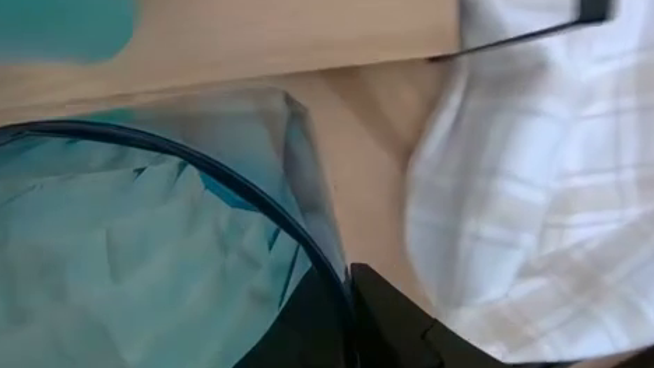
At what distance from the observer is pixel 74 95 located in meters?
0.283

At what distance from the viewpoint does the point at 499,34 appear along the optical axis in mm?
277

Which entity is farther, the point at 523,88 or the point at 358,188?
the point at 358,188

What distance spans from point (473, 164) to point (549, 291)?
0.414ft

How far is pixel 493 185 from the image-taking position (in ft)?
0.815

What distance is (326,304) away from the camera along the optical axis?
0.260 feet

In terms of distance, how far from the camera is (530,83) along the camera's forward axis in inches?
10.23

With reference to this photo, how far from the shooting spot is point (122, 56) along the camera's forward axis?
280 mm

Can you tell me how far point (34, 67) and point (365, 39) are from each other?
208 millimetres

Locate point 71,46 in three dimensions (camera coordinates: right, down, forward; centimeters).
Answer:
(-12.4, -6.7, 21.5)

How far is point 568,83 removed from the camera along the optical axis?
9.94 inches

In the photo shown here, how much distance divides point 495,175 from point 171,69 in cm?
20.5

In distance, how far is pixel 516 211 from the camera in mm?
246

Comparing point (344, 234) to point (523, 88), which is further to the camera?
point (344, 234)

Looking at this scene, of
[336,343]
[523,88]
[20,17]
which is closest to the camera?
[336,343]

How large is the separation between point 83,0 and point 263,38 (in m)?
0.107

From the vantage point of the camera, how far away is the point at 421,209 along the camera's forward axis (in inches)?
11.82

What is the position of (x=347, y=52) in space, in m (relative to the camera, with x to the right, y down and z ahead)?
(0.012, -0.078, 0.271)

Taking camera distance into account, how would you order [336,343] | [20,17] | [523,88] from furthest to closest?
[523,88] > [20,17] > [336,343]

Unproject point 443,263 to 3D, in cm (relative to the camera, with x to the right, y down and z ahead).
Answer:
(6.8, 4.7, 26.6)

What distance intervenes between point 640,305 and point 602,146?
0.366 ft

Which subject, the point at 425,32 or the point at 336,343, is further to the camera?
the point at 425,32

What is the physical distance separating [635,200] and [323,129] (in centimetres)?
21.8
